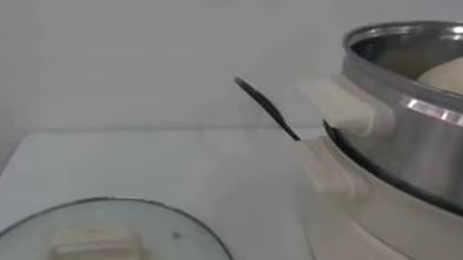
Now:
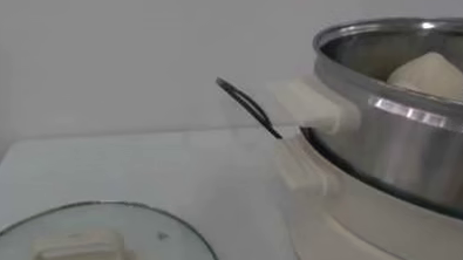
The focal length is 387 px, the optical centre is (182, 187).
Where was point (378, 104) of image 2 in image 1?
[410, 106]
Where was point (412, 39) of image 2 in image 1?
[442, 43]
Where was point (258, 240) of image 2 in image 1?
[275, 243]
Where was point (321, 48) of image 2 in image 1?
[352, 47]
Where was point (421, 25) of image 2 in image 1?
[453, 29]
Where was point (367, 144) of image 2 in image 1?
[400, 148]
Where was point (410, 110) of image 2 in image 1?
[446, 112]
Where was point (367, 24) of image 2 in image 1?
[397, 26]
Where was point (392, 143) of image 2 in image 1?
[427, 147]
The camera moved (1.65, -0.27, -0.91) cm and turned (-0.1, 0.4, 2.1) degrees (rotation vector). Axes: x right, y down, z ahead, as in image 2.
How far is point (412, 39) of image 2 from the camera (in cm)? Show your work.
In image 1: (442, 43)
Lens distortion: small
Corrected for the turn = (442, 43) rotated by (0.1, -0.4, -2.1) degrees = (433, 34)
Parallax in x = 433 − 412 = 21 px
Pixels from centre = 433 − 182 = 251 px
Depth = (focal length × move right − pixels from centre × move ahead) ÷ parallax = (387 × 1.65 − 251 × (-0.91)) ÷ 21 = (638.55 − (-228.41)) ÷ 21 = 866.96 ÷ 21 = 41.3 cm
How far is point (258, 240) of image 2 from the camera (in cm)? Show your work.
In image 1: (275, 243)
Lens distortion: small
Corrected for the turn = (275, 243) rotated by (0.1, -0.4, -2.1) degrees = (274, 239)
Parallax in x = 274 − 258 = 16 px
Pixels from centre = 274 − 182 = 92 px
Depth = (focal length × move right − pixels from centre × move ahead) ÷ parallax = (387 × 1.65 − 92 × (-0.91)) ÷ 16 = (638.55 − (-83.72)) ÷ 16 = 722.27 ÷ 16 = 45.1 cm
